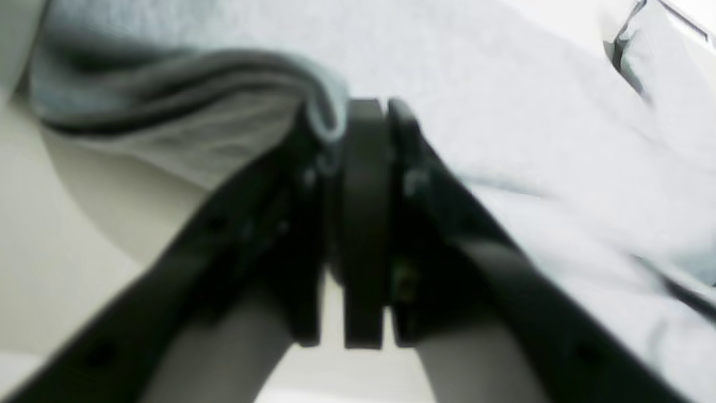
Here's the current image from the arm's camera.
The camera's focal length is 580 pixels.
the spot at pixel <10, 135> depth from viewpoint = 8.7 inches
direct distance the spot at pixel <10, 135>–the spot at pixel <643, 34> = 19.7 inches
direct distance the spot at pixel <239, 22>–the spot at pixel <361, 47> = 3.0 inches
